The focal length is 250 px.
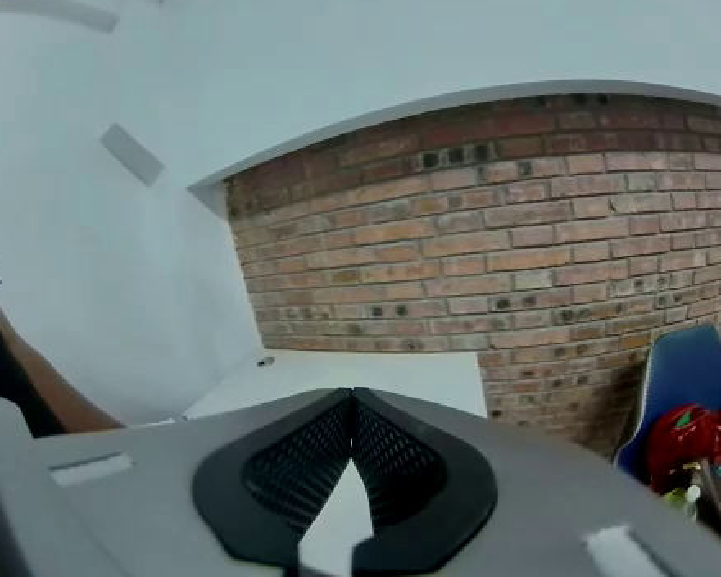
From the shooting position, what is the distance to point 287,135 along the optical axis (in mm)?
534

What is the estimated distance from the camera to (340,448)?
9.9cm

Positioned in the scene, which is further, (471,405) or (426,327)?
(426,327)

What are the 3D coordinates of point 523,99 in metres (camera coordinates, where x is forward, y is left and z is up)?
(0.467, -0.421, 0.477)

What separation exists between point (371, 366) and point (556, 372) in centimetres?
59.7

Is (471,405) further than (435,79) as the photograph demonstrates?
Yes

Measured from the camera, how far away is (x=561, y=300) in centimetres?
59.6

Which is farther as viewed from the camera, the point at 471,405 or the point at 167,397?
the point at 167,397

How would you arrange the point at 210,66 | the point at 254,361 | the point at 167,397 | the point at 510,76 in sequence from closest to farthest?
the point at 510,76
the point at 210,66
the point at 167,397
the point at 254,361

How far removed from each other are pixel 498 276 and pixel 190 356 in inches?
39.99

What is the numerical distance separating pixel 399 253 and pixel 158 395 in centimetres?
91.1

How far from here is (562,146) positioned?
477 mm

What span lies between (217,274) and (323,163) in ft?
1.783

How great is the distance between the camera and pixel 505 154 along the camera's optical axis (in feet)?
1.747

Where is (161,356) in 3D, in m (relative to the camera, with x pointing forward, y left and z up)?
(0.687, 0.663, -0.237)

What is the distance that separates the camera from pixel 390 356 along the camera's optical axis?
2.605 ft

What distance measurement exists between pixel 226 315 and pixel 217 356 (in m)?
0.156

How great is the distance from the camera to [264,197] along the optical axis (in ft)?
2.550

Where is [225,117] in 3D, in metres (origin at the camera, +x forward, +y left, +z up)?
(0.561, 0.385, 0.484)

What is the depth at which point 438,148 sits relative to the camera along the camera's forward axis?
1.898ft

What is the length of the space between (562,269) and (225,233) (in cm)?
110.9

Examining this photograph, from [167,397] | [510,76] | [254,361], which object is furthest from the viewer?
[254,361]

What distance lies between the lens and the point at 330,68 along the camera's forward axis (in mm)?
450
